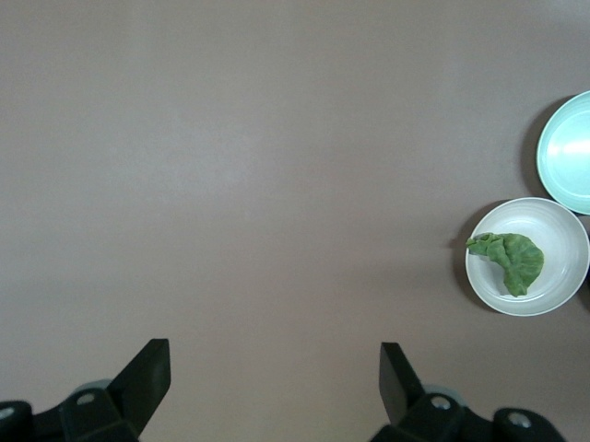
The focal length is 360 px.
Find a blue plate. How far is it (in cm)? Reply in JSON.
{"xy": [564, 142], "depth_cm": 57.1}
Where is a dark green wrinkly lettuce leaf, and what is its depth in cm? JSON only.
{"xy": [521, 260], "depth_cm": 58.9}
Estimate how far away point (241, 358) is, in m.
0.65
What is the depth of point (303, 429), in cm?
65.8
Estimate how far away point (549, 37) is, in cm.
56.5
